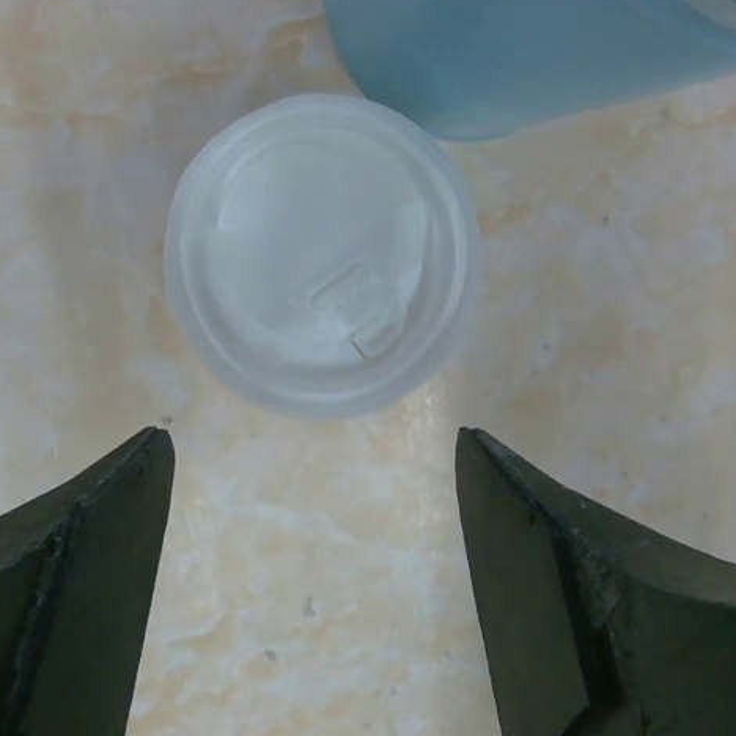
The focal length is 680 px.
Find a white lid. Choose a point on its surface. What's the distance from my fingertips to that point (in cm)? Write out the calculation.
Where the fingertips would meet: at (311, 447), depth ≈ 14.9 cm
White lid: at (321, 231), depth ≈ 20.4 cm
Forward = object depth − fingertip depth = 20.4 − 14.9 = 5.5 cm
Right of the fingertips ≈ 0.3 cm
Down from the fingertips ≈ -5.7 cm
Distance = √(forward² + right² + down²) = √(5.5² + 0.3² + (-5.7)²) = 7.9 cm
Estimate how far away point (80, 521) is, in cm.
9.3
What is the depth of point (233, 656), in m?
0.277
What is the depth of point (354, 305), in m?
0.210
